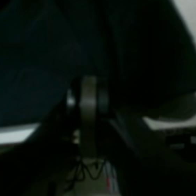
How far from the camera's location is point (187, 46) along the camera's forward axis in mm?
105

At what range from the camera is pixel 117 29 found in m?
0.115

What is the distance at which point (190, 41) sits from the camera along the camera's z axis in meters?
0.104

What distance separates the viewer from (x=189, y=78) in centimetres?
10.6

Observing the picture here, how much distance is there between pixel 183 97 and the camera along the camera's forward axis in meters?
0.105

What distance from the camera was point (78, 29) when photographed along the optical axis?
0.122 metres
